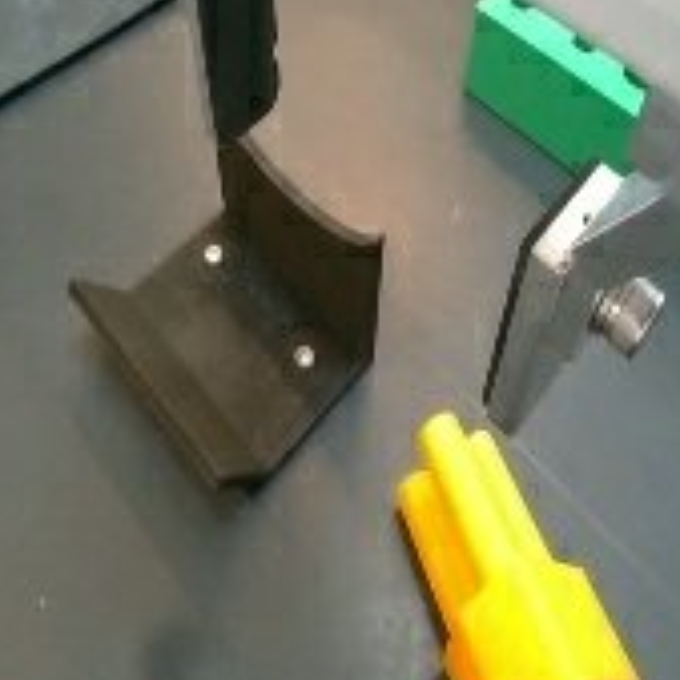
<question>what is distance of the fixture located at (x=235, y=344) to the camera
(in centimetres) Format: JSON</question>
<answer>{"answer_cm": 33.8}</answer>
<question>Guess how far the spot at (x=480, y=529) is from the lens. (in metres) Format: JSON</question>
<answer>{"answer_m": 0.245}</answer>
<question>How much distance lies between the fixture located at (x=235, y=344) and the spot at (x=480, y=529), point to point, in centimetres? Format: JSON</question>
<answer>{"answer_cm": 15.5}</answer>
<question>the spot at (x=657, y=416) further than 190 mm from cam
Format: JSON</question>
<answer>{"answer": true}</answer>
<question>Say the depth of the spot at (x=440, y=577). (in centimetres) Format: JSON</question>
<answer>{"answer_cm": 26.8}</answer>
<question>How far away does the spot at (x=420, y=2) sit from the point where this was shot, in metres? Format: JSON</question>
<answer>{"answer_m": 0.499}</answer>
